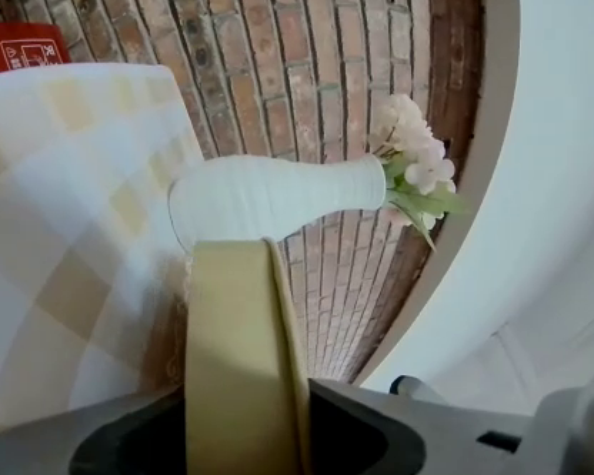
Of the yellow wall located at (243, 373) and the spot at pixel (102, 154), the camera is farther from the spot at pixel (102, 154).
